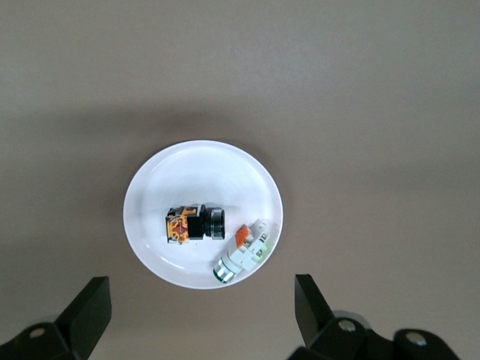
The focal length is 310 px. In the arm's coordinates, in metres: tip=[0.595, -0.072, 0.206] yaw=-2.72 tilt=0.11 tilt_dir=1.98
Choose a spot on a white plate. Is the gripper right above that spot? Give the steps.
White plate: at (193, 173)
Where the gripper would land: (211, 177)
Offset right in the image ≈ -0.022 m
Offset up in the image ≈ 0.005 m
Image right, in the arm's axes = (cos(yaw), sin(yaw)) = (cos(-2.72), sin(-2.72)) = (-0.912, -0.409)
Image up, in the arm's axes = (-sin(yaw), cos(yaw)) = (0.409, -0.912)
Move = offset right × image right + offset up × image up = -0.022 × (-0.912, -0.409) + 0.005 × (0.409, -0.912) = (0.022, 0.004) m
New position = tip + move = (0.595, -0.072) + (0.022, 0.004) = (0.617, -0.068) m
Distance to move = √(0.022² + 0.004²) = 0.022 m
Lined up (within 0.02 m)? 0.022 ≥ 0.02, so no
